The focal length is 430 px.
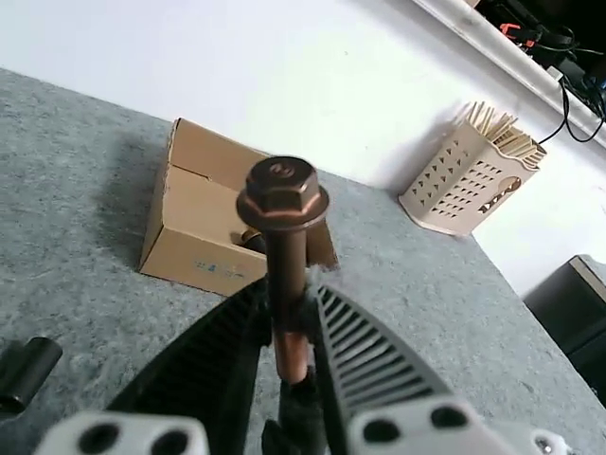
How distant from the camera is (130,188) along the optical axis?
1.186ft

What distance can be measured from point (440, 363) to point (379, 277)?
108 mm

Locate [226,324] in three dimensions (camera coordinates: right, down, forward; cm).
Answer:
(-1.9, 2.5, 11.0)

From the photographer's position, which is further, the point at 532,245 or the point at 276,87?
the point at 532,245

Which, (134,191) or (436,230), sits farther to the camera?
(436,230)

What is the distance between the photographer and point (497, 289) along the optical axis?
63.4 cm

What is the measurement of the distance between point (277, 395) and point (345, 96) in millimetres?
370

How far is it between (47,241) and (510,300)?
1.974 feet

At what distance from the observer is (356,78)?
0.514 m

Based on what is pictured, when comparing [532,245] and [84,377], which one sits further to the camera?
[532,245]

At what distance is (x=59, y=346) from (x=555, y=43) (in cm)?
65.4

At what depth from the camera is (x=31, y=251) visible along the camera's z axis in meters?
0.268

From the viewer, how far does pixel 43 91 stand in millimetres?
392

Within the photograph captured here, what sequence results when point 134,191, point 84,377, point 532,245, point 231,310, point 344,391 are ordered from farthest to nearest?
point 532,245
point 134,191
point 84,377
point 231,310
point 344,391

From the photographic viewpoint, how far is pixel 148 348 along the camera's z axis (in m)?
0.264

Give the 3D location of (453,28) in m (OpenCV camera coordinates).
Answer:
(0.171, -0.224, 0.488)

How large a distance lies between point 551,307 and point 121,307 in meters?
1.132

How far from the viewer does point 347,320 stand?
0.108 m

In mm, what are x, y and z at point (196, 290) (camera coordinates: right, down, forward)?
(-79, 48, 319)

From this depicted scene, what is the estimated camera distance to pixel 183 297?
1.009 ft

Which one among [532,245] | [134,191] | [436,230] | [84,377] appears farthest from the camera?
[532,245]

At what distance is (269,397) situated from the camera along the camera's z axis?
0.935ft

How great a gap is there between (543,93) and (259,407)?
22.10 inches
